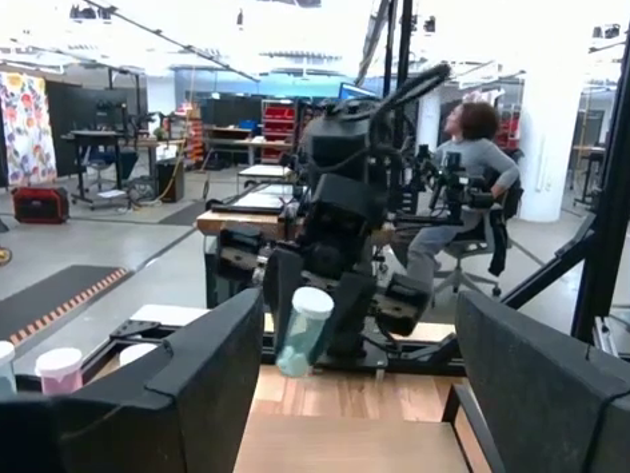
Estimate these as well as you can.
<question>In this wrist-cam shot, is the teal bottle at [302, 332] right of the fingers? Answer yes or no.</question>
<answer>no</answer>
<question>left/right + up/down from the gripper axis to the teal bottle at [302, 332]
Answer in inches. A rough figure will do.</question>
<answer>left: 1, down: 4</answer>
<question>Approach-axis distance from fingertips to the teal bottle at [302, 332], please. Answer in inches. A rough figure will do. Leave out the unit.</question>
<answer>6</answer>
